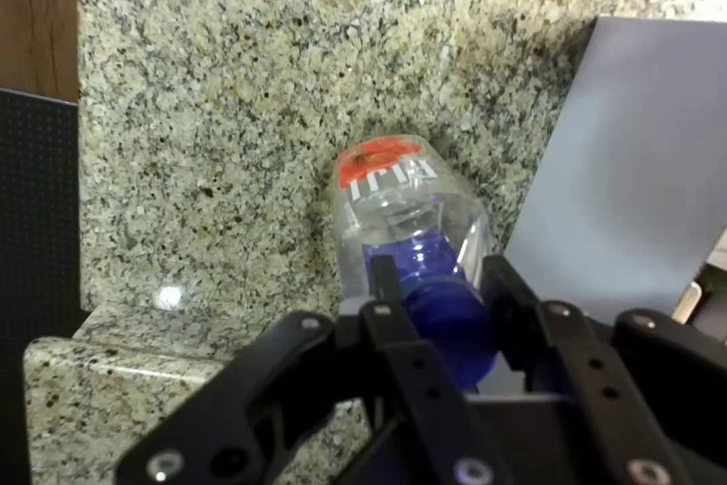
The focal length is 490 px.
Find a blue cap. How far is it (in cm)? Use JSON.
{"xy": [445, 308], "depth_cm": 14.7}
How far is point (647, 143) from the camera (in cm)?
34.2
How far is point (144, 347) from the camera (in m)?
0.505
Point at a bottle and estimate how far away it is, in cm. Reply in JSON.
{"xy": [409, 213], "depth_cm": 20.2}
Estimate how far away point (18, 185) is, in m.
1.357
